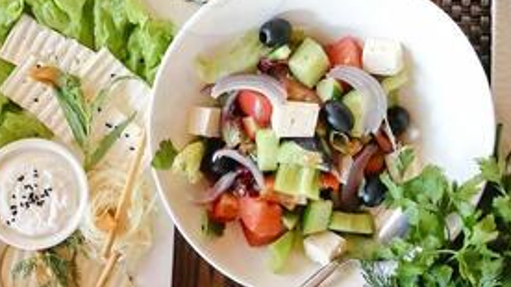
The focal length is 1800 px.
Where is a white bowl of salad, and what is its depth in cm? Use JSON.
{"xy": [310, 121], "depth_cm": 117.6}
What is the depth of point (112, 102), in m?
1.225
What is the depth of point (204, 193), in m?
1.181
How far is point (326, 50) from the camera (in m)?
1.207
